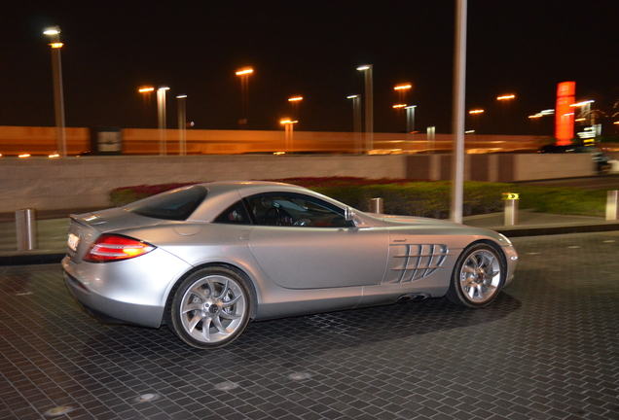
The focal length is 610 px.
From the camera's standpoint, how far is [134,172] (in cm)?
2020

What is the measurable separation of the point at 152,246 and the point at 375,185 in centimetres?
1069

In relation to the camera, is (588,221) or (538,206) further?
(538,206)

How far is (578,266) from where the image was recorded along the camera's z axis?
9.38 m

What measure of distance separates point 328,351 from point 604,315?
3.19 metres

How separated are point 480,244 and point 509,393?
267 centimetres

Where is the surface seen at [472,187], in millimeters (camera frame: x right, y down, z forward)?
(4319, -606, 16156)

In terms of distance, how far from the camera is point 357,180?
1764cm

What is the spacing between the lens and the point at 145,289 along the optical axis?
5090mm

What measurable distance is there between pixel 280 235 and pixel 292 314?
2.48 feet

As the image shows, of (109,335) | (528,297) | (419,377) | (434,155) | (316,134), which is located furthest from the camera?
(316,134)

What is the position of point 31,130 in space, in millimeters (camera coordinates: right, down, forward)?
(-11342, -3238, 24891)

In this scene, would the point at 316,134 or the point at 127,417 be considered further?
the point at 316,134

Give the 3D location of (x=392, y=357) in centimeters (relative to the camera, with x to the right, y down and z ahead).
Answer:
(70, 124, 513)

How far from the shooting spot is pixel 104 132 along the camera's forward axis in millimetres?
22656

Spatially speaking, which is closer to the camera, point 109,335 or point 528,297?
point 109,335

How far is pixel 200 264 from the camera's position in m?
5.29

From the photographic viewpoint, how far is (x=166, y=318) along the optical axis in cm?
527

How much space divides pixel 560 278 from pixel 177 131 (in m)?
29.6

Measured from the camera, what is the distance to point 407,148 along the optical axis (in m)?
49.1

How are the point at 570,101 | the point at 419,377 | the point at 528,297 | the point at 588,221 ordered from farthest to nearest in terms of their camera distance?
the point at 570,101 → the point at 588,221 → the point at 528,297 → the point at 419,377

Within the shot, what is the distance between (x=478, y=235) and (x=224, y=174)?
16103 millimetres

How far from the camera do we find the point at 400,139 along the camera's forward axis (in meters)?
54.7
